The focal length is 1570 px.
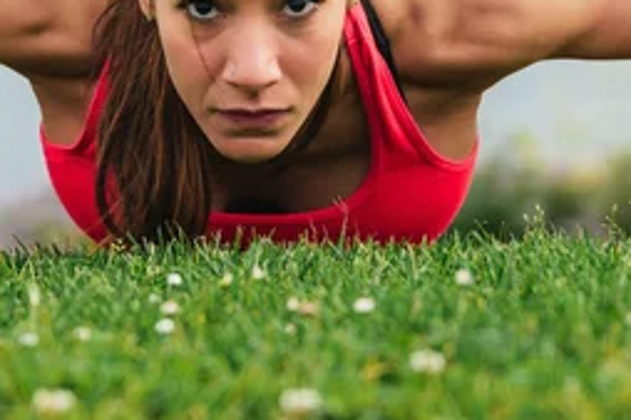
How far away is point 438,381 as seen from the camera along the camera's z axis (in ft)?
12.0

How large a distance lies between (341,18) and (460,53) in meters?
0.94

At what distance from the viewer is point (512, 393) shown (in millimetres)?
3556

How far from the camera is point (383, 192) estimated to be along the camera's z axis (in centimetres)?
701

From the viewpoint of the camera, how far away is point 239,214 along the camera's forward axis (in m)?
6.91

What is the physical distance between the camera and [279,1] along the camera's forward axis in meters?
5.40

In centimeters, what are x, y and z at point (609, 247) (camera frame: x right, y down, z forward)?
(108, 13, 583)

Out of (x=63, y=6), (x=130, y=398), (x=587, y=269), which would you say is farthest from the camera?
(x=63, y=6)

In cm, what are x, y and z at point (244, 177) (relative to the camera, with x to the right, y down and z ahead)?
(-31, -14, 689)

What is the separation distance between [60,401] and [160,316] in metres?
1.05

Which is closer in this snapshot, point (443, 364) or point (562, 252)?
point (443, 364)

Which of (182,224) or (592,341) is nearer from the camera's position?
(592,341)

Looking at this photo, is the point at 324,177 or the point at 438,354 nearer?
the point at 438,354

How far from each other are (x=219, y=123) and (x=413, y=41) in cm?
114

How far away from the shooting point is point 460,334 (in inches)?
159

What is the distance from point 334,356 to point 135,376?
0.50m

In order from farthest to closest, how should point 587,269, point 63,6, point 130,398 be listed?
point 63,6 → point 587,269 → point 130,398

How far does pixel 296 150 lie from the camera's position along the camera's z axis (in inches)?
267

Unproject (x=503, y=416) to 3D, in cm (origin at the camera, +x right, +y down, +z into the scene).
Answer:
(40, 44, 345)

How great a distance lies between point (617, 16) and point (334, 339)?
303 centimetres

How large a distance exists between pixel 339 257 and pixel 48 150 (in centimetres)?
198

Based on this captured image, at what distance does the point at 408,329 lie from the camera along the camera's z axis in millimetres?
4187

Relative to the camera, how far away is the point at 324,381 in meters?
3.61
